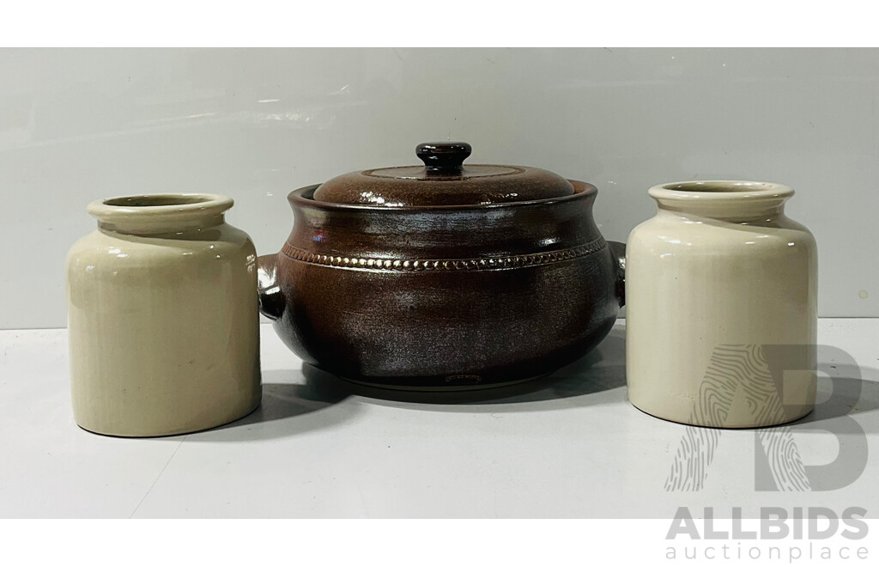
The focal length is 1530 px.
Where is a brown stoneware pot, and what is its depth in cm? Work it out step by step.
Location: (443, 274)
Edge pixels: (261, 279), (622, 269)
Size in pixels = sqrt((622 - 261)^2 + (279 - 269)^2) = 361 px
True size: about 28.5 cm
Depth = focal length * true size / size in pixels = 1530 * 28.5 / 361 = 120.8 cm
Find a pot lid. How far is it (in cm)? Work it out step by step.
Location: (443, 182)
Edge pixels: (315, 191), (570, 182)
Size in pixels = sqrt((570 - 315)^2 + (191 - 182)^2) = 255 px
True size: about 20.5 cm
Depth = focal length * true size / size in pixels = 1530 * 20.5 / 255 = 123.0 cm
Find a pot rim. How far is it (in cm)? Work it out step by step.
Location: (331, 205)
Edge pixels: (292, 203), (597, 190)
Size in pixels = sqrt((597 - 292)^2 + (203 - 190)^2) = 305 px
True size: about 25.2 cm
Depth = focal length * true size / size in pixels = 1530 * 25.2 / 305 = 126.4 cm
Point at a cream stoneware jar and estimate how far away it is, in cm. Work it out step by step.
Location: (721, 306)
Edge pixels: (718, 181), (726, 425)
Size in pixels = sqrt((726 - 718)^2 + (425 - 181)^2) = 244 px
True size: about 18.2 cm
Depth = focal length * true size / size in pixels = 1530 * 18.2 / 244 = 114.1 cm
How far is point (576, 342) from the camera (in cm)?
123.4
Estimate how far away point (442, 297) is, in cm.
118.0
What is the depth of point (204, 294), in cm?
114.5
